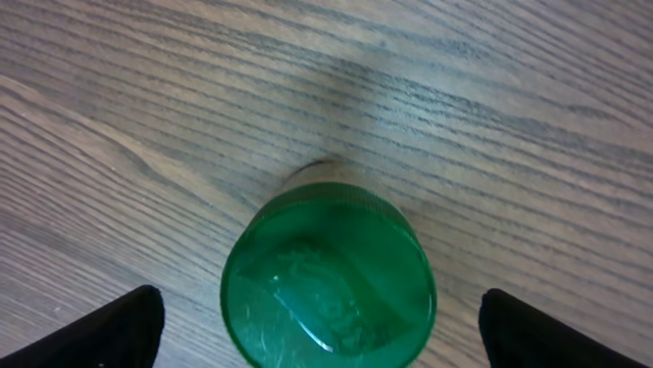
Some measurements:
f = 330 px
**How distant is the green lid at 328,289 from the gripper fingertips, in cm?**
0.4 centimeters

